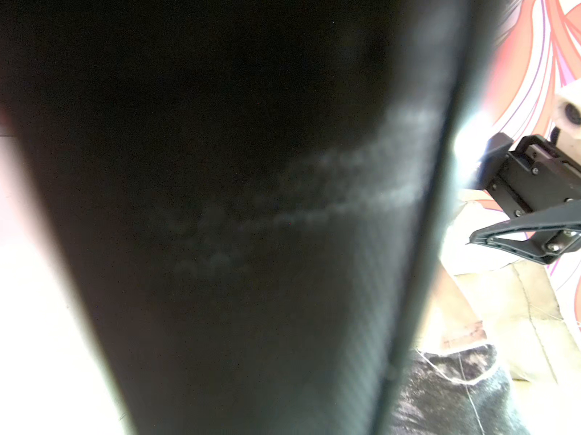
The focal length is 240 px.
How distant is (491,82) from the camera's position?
0.68 metres

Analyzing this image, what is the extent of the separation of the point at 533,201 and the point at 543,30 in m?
0.63

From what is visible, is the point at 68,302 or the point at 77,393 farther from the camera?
the point at 68,302

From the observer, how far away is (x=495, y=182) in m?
0.29

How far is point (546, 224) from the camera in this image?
0.22 meters

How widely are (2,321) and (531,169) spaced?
1.916ft

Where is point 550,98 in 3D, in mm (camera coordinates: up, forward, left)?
(266, 602, -616)

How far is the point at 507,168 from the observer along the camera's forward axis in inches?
10.91

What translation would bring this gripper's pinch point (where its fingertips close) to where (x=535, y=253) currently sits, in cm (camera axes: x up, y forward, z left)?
(1.7, 14.3, -23.3)

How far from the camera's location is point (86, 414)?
259mm

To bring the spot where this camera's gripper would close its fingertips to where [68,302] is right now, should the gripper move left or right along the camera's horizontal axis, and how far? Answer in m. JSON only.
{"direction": "left", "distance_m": 0.272}

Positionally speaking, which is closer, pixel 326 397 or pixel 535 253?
pixel 326 397

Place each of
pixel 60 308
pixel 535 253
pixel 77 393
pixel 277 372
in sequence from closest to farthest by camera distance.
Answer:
pixel 277 372 < pixel 535 253 < pixel 77 393 < pixel 60 308

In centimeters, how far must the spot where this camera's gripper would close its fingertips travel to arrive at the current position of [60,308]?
33.9

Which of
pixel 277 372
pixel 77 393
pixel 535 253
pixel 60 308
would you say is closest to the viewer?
pixel 277 372

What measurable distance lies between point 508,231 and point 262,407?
274 mm

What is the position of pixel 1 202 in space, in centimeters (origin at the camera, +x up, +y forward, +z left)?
(1.9, 30.0, 37.6)

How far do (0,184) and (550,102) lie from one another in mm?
1067

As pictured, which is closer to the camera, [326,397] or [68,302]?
[326,397]

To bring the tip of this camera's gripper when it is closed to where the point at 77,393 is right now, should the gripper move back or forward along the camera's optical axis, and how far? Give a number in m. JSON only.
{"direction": "forward", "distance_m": 0.167}

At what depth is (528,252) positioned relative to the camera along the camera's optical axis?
241 millimetres

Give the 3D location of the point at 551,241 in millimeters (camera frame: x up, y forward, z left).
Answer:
(-20, 232, -237)

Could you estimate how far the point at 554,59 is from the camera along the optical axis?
590mm

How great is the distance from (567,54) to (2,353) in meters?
1.10

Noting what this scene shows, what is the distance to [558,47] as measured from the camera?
583mm

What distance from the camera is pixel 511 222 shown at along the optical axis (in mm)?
231

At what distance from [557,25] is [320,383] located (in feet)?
3.00
